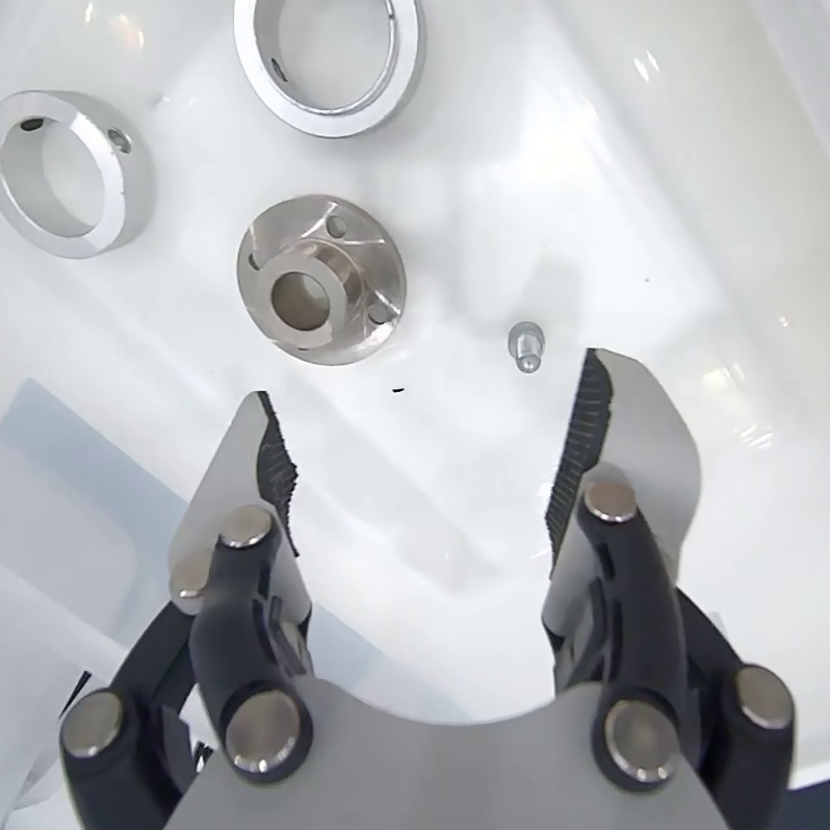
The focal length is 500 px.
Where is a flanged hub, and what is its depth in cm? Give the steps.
Location: (358, 264)
Edge pixels: (258, 215), (385, 342)
Span in the image = √((385 - 258)² + (342 - 215)²) = 180 px
Physical span ≈ 5.5 cm
Distance = focal length × physical span / span in the image = 500 × 5.5 / 180 = 15.3 cm
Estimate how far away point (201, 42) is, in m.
0.139
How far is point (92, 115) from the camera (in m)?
0.141
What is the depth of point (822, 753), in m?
0.286
